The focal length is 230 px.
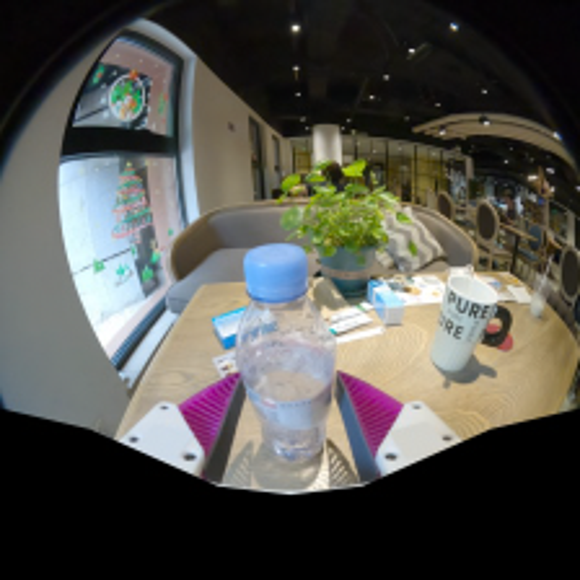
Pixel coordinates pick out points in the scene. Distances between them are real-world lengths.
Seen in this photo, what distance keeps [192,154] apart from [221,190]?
26.29 inches

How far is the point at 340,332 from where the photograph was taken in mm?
385

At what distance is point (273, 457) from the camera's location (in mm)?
193

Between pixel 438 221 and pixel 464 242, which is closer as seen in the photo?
pixel 464 242

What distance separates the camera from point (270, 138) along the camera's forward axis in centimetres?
434.2

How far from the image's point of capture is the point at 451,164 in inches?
181.54

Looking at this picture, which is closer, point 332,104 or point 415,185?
point 332,104

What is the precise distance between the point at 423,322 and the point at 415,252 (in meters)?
0.24

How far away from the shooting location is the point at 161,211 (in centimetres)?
126.3

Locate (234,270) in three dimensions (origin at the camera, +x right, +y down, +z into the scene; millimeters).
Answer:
(-300, -96, 1163)

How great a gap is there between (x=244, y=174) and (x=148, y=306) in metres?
2.40

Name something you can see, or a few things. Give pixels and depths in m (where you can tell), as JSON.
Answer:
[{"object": "light blue screw cap", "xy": [275, 273], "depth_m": 0.092}, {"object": "leafy green potted plant", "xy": [343, 226], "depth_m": 0.418}, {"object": "big window", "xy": [117, 195]}, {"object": "grey sofa", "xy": [221, 244], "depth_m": 1.494}, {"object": "wooden worktop", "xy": [182, 337], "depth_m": 0.392}]

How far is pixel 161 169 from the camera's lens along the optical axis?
118.9cm

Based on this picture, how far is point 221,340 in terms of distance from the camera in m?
0.36

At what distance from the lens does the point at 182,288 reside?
1.02 metres

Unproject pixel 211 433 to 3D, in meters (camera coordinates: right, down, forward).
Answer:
(-0.035, 0.063, 0.078)

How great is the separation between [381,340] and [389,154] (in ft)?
21.27

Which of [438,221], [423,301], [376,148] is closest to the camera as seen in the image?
[423,301]
